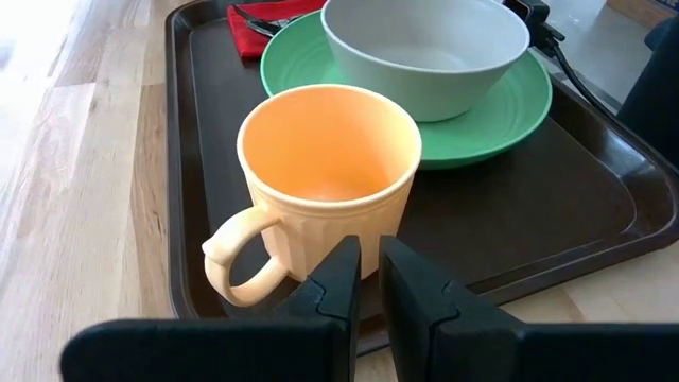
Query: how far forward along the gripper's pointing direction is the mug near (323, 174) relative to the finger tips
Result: Approximately 4.8 in.
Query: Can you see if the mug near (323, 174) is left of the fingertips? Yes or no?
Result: Yes.
